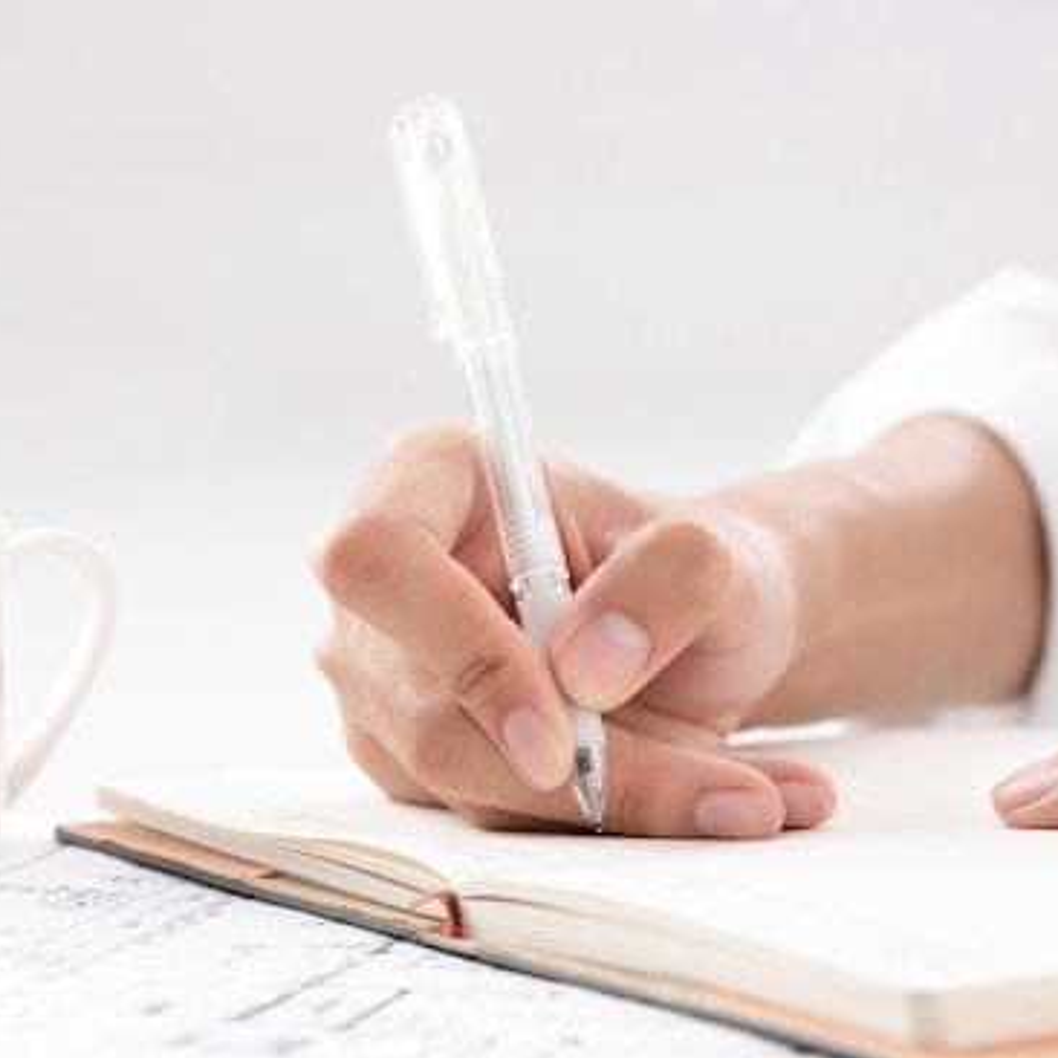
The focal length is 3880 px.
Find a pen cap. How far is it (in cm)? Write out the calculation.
Position in the image: (449, 224)
Opposite edges: (420, 99), (475, 339)
Span in pixels = √((475 - 420)² + (339 - 99)²) = 246 px
Actual span ≈ 5.0 cm
Depth = focal length × actual span / span in pixels = 3880 × 5.0 / 246 = 78.9 cm
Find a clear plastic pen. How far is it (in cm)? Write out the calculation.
Position in the image: (489, 385)
Opposite edges: (420, 102), (599, 825)
Span in pixels = √((599 - 420)² + (825 - 102)²) = 745 px
Actual span ≈ 15.2 cm
Depth = focal length × actual span / span in pixels = 3880 × 15.2 / 745 = 79.2 cm
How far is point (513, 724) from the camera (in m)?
0.75
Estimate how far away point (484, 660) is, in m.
0.76
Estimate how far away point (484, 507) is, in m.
0.82
